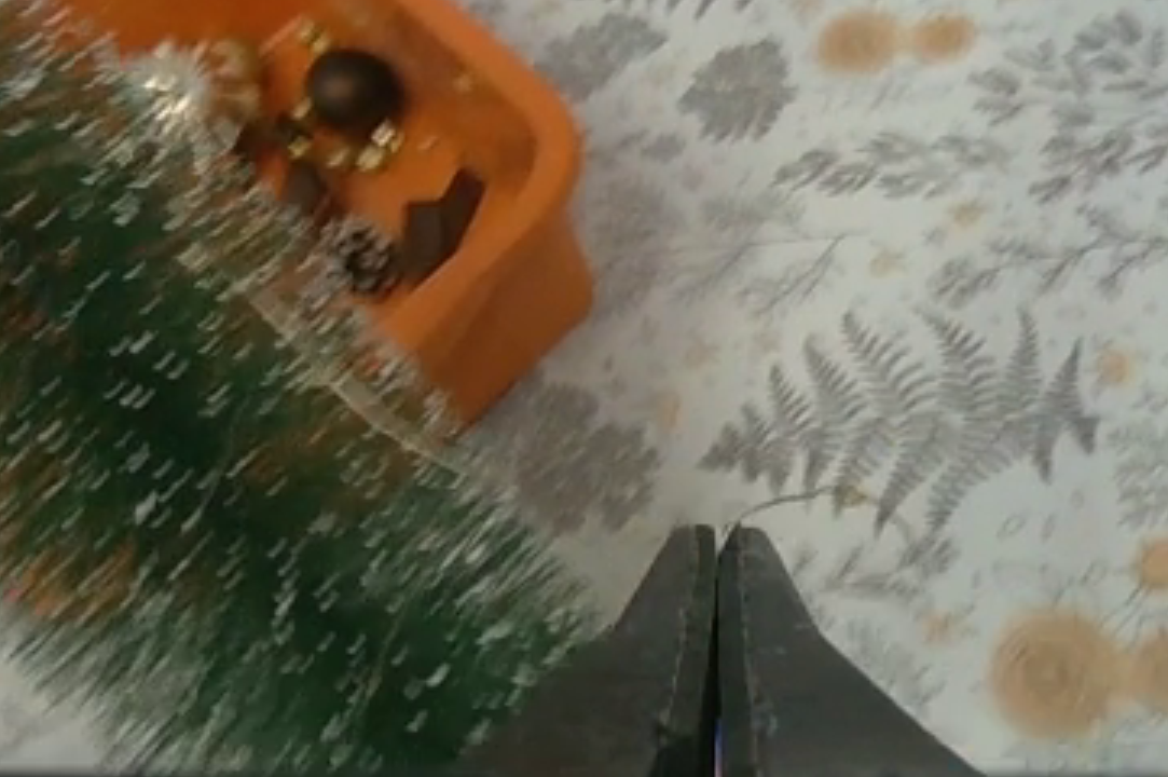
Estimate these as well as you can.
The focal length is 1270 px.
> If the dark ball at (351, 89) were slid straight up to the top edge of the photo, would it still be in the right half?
no
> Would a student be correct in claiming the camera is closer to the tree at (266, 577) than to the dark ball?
yes
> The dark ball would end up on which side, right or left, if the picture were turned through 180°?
right
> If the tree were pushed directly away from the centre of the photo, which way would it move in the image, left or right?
left
